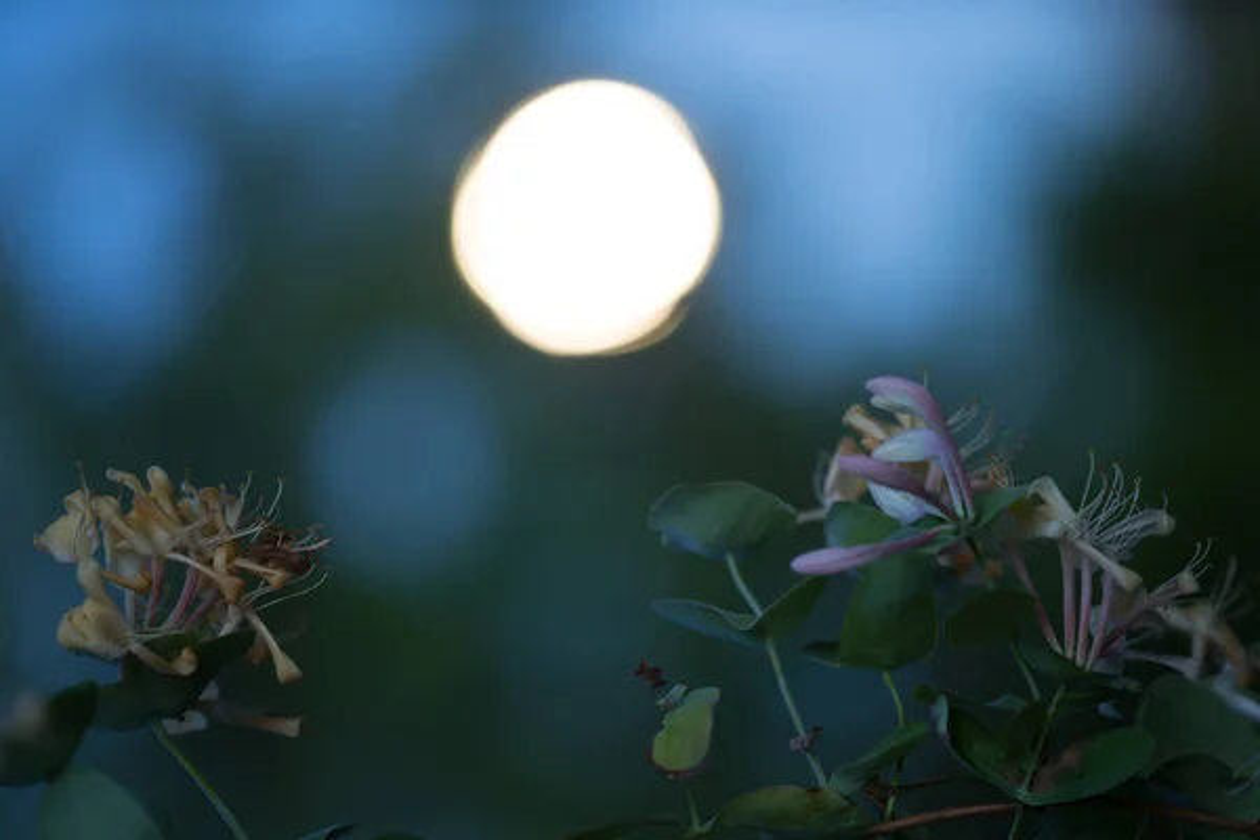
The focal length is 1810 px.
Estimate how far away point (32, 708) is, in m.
0.41
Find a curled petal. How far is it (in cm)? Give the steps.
Position in the image: (857, 555)
Edge pixels: (792, 570), (937, 536)
Apparent size = √((937 − 792)² + (570 − 536)²) = 149 px
True size ≈ 3.5 cm
Depth = focal length × true size ÷ apparent size = 1810 × 3.5 ÷ 149 = 42.5 cm
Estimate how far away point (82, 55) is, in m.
0.70
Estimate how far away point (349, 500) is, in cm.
69.3
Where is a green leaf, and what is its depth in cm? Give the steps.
Position in the image: (744, 622)
Edge pixels: (658, 614), (813, 605)
Apparent size = √((813 − 658)² + (614 − 605)²) = 155 px
True size ≈ 4.0 cm
Depth = focal length × true size ÷ apparent size = 1810 × 4.0 ÷ 155 = 46.7 cm
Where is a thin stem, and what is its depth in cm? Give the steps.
Position in the image: (778, 673)
Edge pixels: (729, 555), (824, 786)
Apparent size = √((824 − 729)² + (786 − 555)²) = 250 px
True size ≈ 6.6 cm
Depth = focal length × true size ÷ apparent size = 1810 × 6.6 ÷ 250 = 47.8 cm
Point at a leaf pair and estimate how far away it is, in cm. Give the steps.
Position in the image: (1034, 769)
Edge pixels: (937, 731), (1141, 771)
Apparent size = √((1141 − 937)² + (771 − 731)²) = 208 px
True size ≈ 5.1 cm
Depth = focal length × true size ÷ apparent size = 1810 × 5.1 ÷ 208 = 44.4 cm
